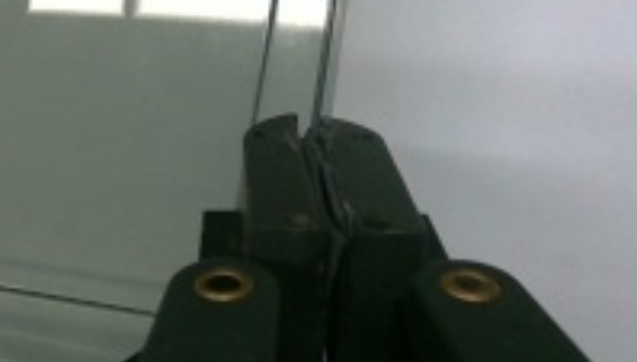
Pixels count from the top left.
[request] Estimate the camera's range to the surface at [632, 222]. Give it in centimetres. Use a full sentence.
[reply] The range from the camera to the surface at [632, 222] is 14.1 centimetres.
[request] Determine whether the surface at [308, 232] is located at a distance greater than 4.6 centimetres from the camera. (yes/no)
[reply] yes
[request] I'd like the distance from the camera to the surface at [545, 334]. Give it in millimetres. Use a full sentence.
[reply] The estimated depth of the surface at [545, 334] from the camera is 67 millimetres.
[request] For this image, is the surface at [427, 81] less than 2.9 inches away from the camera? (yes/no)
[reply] no
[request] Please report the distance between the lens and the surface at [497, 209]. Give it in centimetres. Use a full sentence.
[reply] The depth of the surface at [497, 209] is 14.4 centimetres.
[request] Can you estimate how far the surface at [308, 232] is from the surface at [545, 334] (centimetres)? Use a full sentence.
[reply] The surface at [545, 334] and the surface at [308, 232] are 2.6 centimetres apart.
